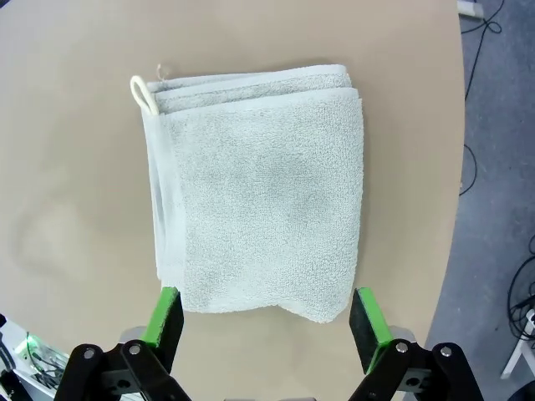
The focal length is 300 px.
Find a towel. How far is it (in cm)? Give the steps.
Location: (260, 192)
Opposite edges: (245, 74), (259, 307)
Size in pixels = √((259 - 245)² + (307 - 74)²) = 233 px
True size ≈ 17.5 cm
Distance = focal length × true size / size in pixels = 300 × 17.5 / 233 = 22.5 cm
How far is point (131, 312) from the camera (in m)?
0.315
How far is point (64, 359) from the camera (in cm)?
65.7
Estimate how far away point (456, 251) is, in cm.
106.4
